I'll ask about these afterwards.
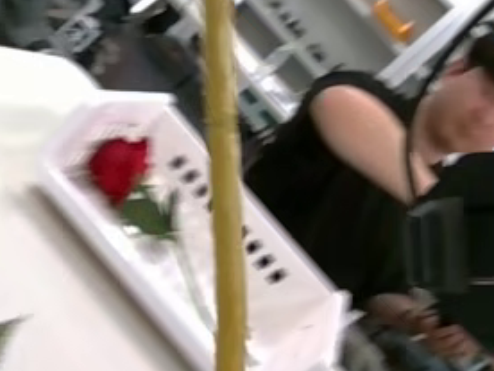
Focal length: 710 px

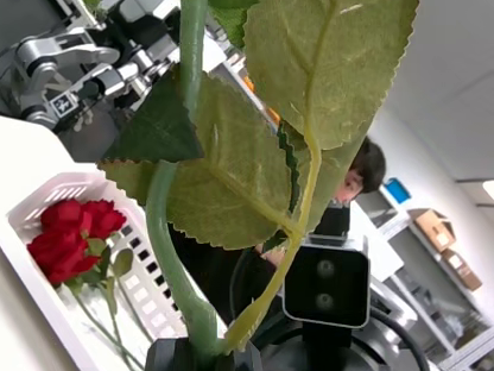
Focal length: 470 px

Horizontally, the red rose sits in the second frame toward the left.
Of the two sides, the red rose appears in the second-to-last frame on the left.
